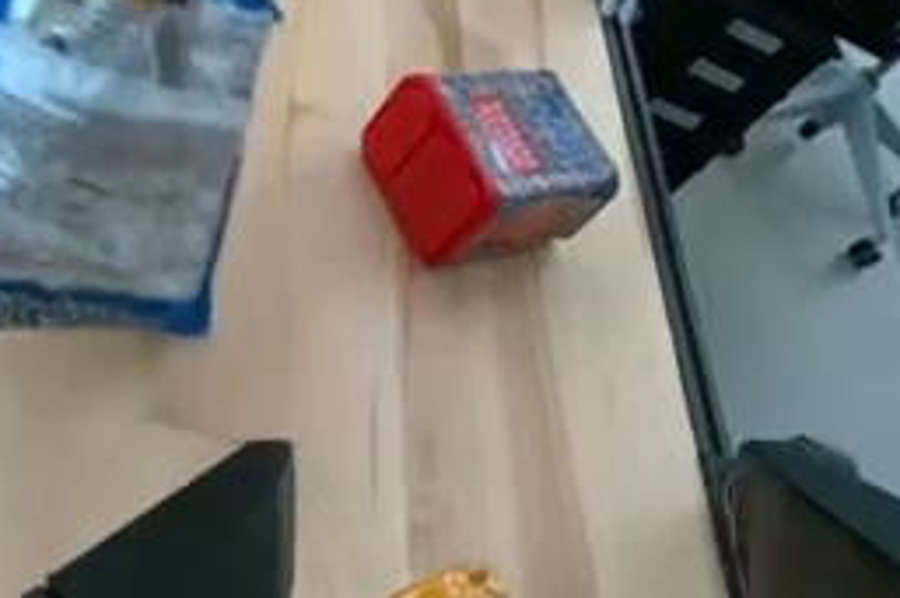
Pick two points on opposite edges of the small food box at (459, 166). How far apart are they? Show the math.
Real size ≈ 8.9 cm
Edges: (383, 192), (585, 124)
Size in the image = √((585 − 383)² + (192 − 124)²) = 213 px
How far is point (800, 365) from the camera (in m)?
2.115
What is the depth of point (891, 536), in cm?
8.3
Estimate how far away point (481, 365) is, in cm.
42.5
